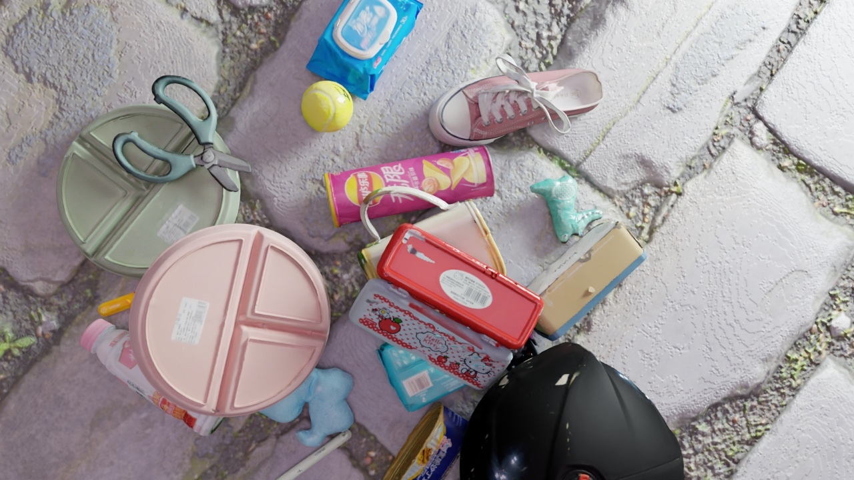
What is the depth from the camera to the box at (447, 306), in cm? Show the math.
Edge pixels: (376, 264), (524, 345)
Real size across the view ≈ 20.3 cm
Size in the image = √((524 − 376)² + (345 − 264)²) = 169 px
Focal length ≈ 610 px
Depth = focal length × real size ÷ size in the image = 610 × 20.3 ÷ 169 = 73.3 cm
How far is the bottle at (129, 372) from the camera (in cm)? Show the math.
Edge pixels: (89, 325), (210, 434)
Real size across the view ≈ 20.3 cm
Size in the image = √((210 − 89)² + (434 − 325)²) = 163 px
Depth = focal length × real size ÷ size in the image = 610 × 20.3 ÷ 163 = 76.0 cm
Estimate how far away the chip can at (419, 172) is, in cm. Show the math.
Edge pixels: (328, 201), (492, 169)
Real size across the view ≈ 21.5 cm
Size in the image = √((492 − 328)² + (201 − 169)²) = 167 px
Depth = focal length × real size ÷ size in the image = 610 × 21.5 ÷ 167 = 78.5 cm
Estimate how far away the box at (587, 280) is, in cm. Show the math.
Edge pixels: (535, 330), (636, 239)
Real size across the view ≈ 17.7 cm
Size in the image = √((636 − 535)² + (330 − 239)²) = 136 px
Depth = focal length × real size ÷ size in the image = 610 × 17.7 ÷ 136 = 79.4 cm
